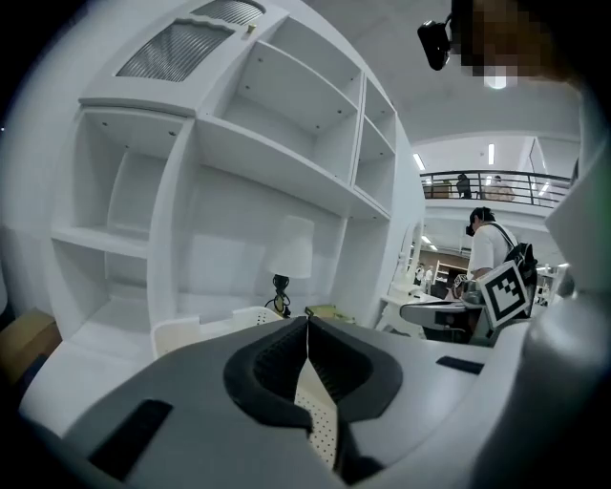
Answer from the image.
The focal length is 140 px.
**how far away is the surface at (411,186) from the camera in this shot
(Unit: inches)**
50.3

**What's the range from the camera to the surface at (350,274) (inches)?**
27.1

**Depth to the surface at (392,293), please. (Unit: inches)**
48.2

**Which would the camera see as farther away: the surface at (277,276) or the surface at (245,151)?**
surface at (277,276)

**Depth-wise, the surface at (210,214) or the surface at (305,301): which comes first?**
surface at (210,214)

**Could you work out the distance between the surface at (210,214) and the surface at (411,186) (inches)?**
69.8

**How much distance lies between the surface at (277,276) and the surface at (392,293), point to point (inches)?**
49.2

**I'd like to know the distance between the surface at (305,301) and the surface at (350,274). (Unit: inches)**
10.2

